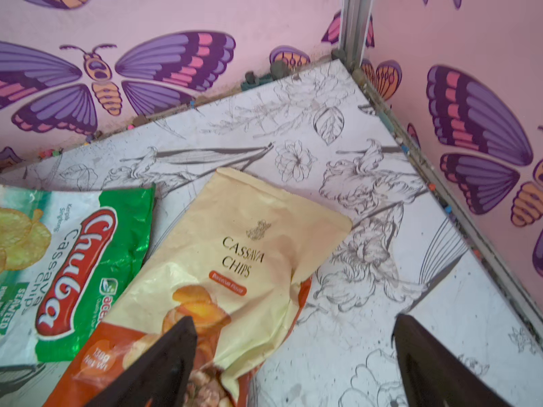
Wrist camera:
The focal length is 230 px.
How far in the gripper's pointing direction does the red logo @ <54, 323> lie beyond the fingertips?
a) 16.9 cm b) 9.2 cm
b
Suppose you drive the end effector forward by 5 cm. Would you still come up short of the orange-cream bag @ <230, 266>?
a) No b) Yes
b
Need to know: does aligning with the red logo @ <54, 323> require a leftward move of the jaws?
a) No b) Yes
b
In image terms, is the orange-cream bag left of the end effector?
a) Yes b) No
a
